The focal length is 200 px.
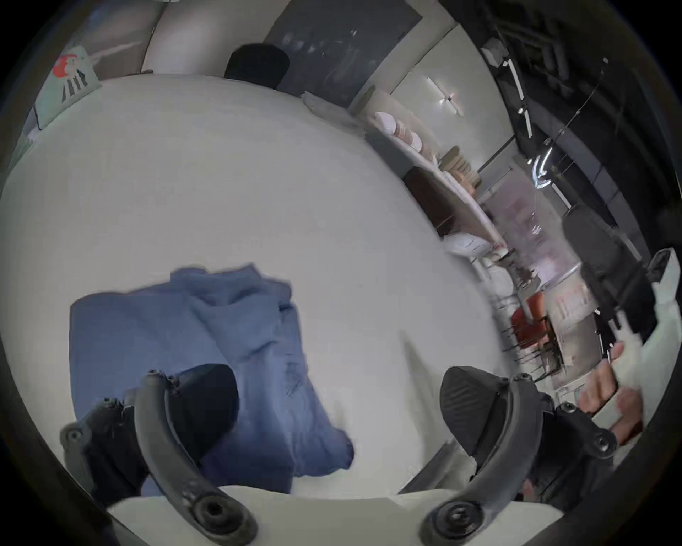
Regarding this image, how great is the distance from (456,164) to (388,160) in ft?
9.696

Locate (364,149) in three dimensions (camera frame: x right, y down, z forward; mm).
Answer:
(101, -534, 767)

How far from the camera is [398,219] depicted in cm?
50.9

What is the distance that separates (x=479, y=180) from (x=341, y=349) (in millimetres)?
6360

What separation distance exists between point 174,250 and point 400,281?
342 mm

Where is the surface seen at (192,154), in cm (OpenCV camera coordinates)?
(-24.8, -19.6, 23.6)

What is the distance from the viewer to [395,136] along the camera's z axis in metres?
2.203

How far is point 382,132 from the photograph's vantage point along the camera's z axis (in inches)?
76.68

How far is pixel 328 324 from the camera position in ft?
0.726

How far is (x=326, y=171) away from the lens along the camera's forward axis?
0.433 metres

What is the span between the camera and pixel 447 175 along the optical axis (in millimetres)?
3544

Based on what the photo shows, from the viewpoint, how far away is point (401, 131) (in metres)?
2.212

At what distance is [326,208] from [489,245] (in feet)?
9.128

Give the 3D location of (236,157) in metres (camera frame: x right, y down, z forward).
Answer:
(-0.188, -0.206, 0.291)

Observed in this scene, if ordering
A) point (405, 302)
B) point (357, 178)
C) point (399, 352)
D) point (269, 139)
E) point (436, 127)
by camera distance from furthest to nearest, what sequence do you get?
point (436, 127) > point (357, 178) > point (269, 139) > point (405, 302) > point (399, 352)

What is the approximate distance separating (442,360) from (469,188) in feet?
17.360

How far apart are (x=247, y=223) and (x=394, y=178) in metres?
0.676

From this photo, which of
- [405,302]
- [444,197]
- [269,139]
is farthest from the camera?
[444,197]

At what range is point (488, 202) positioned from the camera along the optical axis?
5.281m

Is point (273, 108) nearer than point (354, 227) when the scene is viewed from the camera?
No

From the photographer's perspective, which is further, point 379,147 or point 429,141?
point 429,141

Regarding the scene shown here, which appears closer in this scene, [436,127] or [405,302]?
[405,302]

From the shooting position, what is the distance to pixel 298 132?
0.504m
